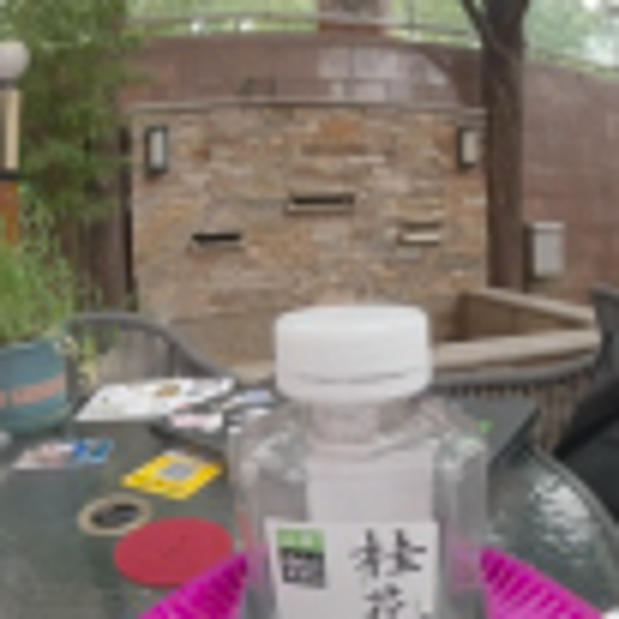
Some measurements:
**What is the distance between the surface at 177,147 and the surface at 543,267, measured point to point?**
roughly 300 centimetres

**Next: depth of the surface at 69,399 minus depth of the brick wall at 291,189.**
roughly -273 centimetres

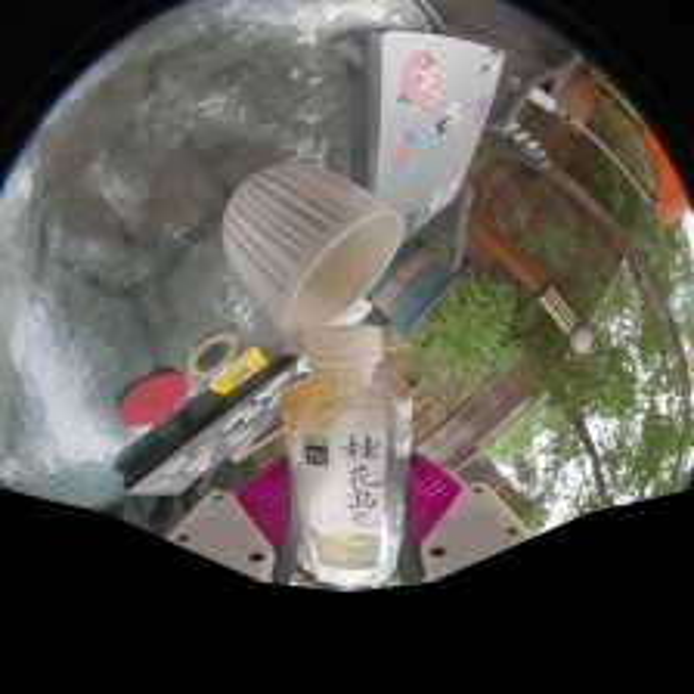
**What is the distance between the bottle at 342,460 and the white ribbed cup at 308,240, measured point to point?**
roughly 9 centimetres

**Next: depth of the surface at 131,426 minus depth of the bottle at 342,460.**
roughly 11 centimetres

